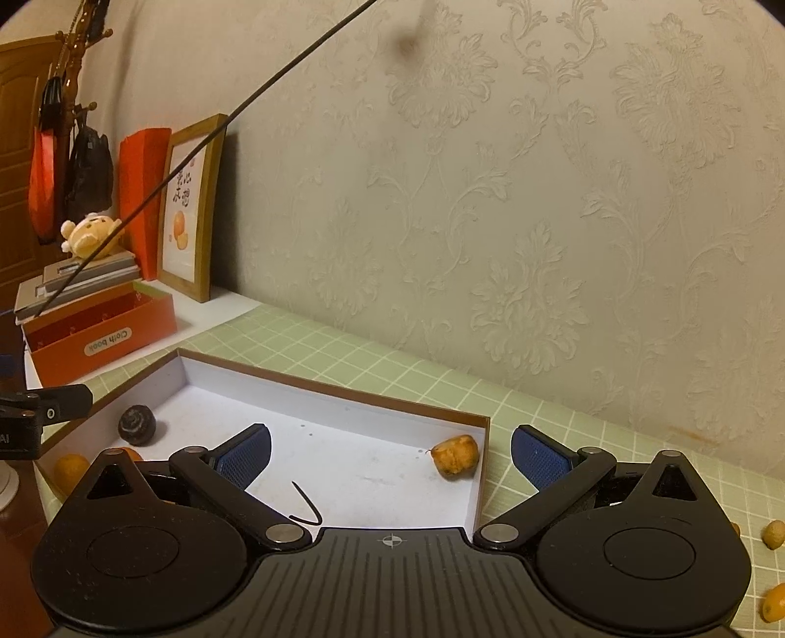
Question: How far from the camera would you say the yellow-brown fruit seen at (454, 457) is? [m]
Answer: 0.267 meters

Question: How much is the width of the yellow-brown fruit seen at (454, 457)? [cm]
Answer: 3.6 centimeters

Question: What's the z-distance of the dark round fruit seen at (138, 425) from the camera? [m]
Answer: 0.268 meters

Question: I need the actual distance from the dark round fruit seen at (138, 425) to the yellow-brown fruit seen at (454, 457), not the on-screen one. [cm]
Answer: 27.9 centimeters

